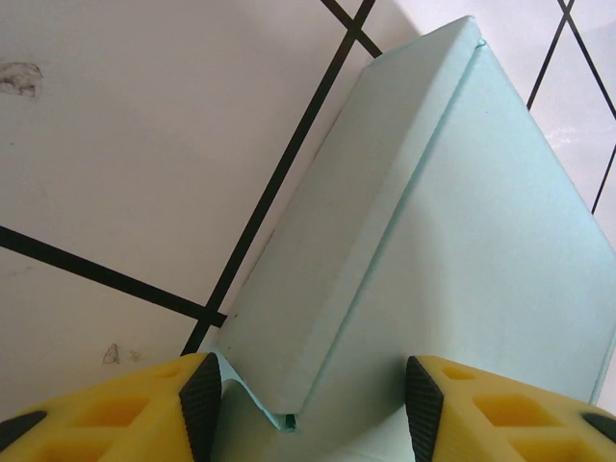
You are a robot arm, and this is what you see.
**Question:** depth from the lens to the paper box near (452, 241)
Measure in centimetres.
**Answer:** Roughly 9.9 centimetres from the viewpoint.

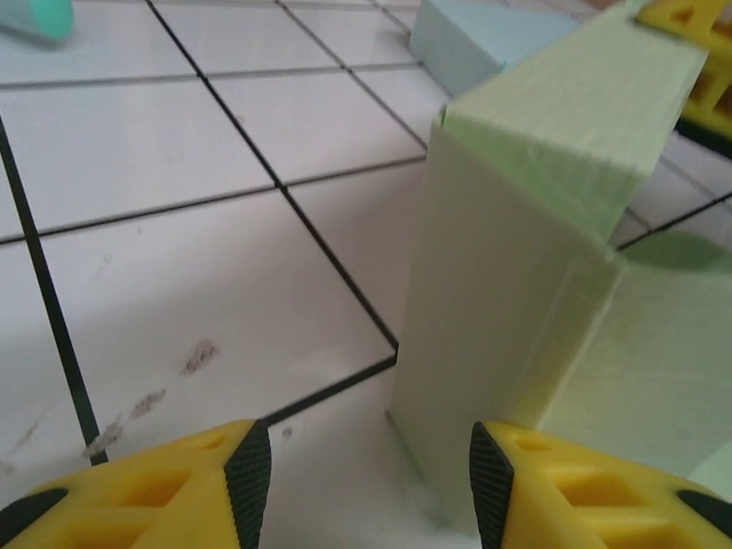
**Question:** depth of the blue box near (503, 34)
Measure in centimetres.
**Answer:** Roughly 31.1 centimetres from the viewpoint.

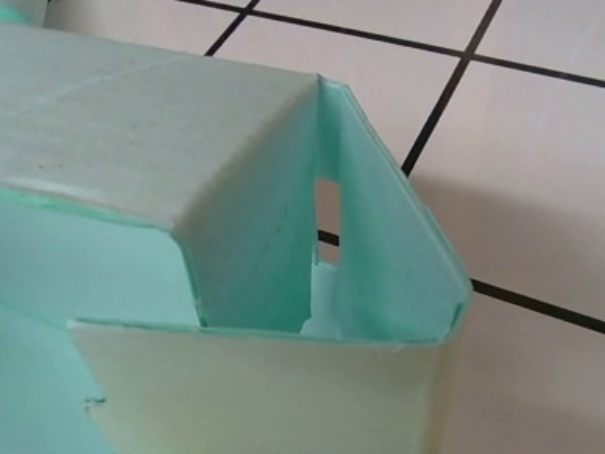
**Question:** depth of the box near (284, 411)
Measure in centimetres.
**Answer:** Roughly 7.2 centimetres from the viewpoint.

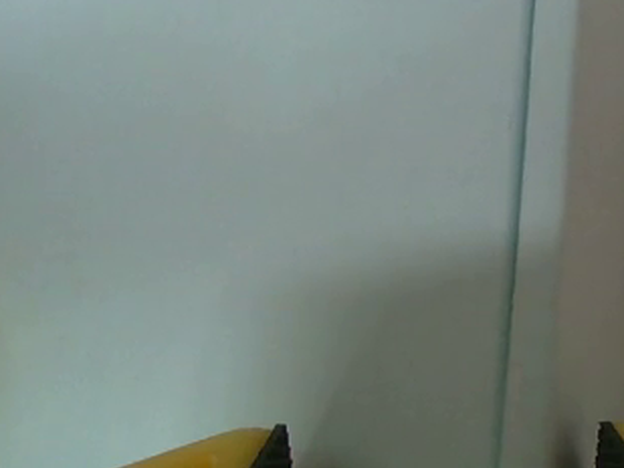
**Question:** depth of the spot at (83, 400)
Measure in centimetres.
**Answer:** Roughly 12.8 centimetres from the viewpoint.

